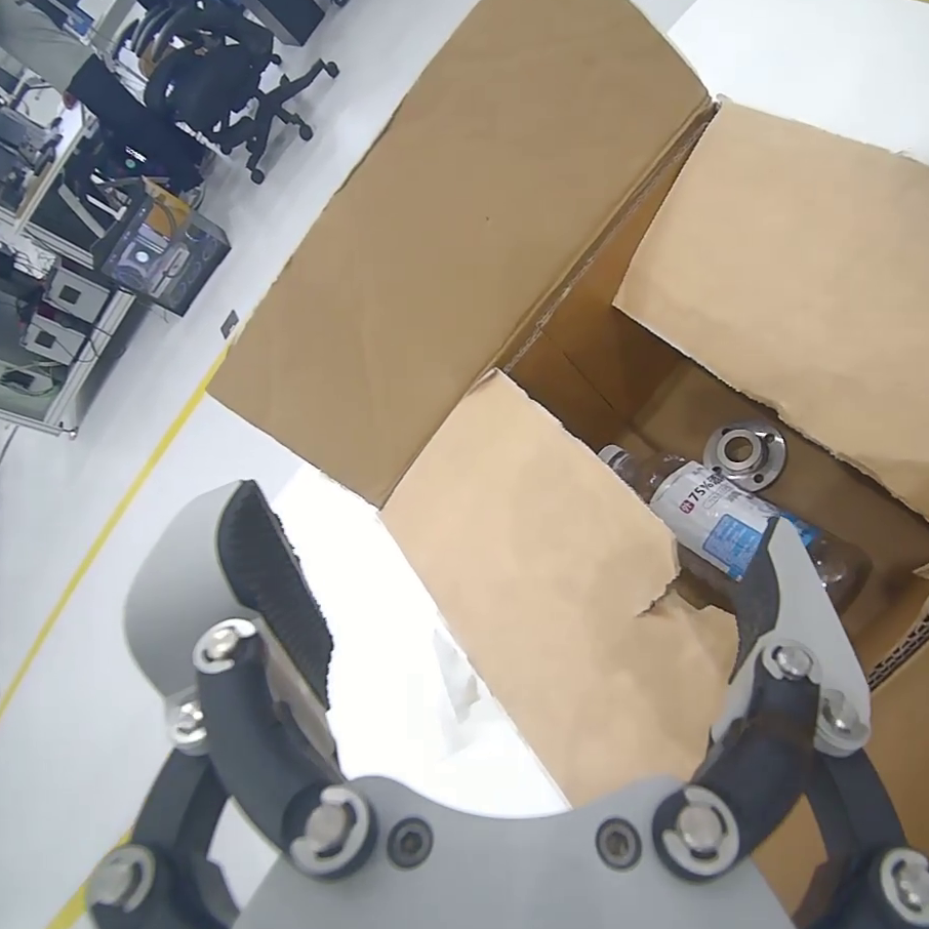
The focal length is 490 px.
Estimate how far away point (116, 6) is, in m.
2.833
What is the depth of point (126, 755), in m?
1.754
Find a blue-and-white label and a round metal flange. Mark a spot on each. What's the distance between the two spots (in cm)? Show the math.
Blue-and-white label: pixel (725, 528), depth ≈ 29.1 cm
Round metal flange: pixel (746, 452), depth ≈ 36.2 cm
Gap in the image plane ≈ 6.9 cm
Depth gap = 36.2 - 29.1 = 7.1 cm
Distance = √(gap in the image plane² + depth gap²) = √(6.9² + 7.1²) = 9.9 cm
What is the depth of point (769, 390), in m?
0.238
